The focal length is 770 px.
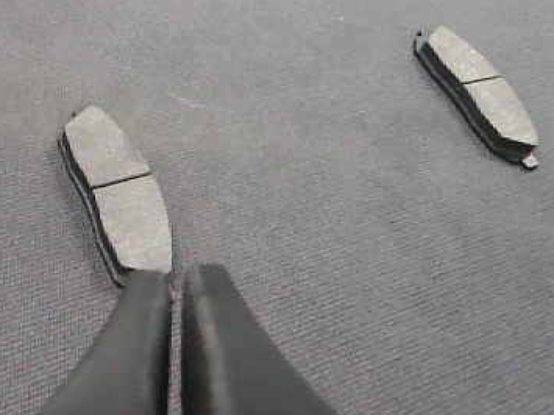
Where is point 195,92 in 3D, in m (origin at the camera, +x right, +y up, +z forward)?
(-0.045, 0.064, 0.427)

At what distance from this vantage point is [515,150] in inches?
18.56

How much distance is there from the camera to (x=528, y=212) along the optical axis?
0.454 m

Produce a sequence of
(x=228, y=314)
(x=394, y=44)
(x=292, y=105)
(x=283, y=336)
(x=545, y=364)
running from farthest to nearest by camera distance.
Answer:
(x=394, y=44) → (x=292, y=105) → (x=545, y=364) → (x=283, y=336) → (x=228, y=314)

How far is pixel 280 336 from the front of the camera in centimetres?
35.8

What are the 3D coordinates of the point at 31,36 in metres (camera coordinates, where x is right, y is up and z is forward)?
(-0.137, 0.095, 0.413)

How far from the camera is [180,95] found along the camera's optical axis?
42.2cm

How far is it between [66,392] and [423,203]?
0.361 meters

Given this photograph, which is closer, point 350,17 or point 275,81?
point 275,81

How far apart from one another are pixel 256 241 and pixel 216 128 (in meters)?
0.072

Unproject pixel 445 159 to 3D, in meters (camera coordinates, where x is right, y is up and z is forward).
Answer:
(0.095, 0.028, 0.458)

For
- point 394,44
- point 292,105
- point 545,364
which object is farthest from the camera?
point 394,44

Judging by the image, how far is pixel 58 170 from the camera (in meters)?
0.368

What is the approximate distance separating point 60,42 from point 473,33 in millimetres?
284

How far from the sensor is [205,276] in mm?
117

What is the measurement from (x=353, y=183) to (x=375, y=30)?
0.136m

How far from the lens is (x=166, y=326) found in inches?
4.18

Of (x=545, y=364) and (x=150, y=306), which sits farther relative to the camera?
(x=545, y=364)

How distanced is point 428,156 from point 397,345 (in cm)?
12.6

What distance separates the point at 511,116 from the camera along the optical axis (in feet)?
1.567

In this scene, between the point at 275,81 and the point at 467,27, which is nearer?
the point at 275,81

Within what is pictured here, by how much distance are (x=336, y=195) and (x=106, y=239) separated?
0.131m

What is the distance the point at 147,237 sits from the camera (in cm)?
34.9
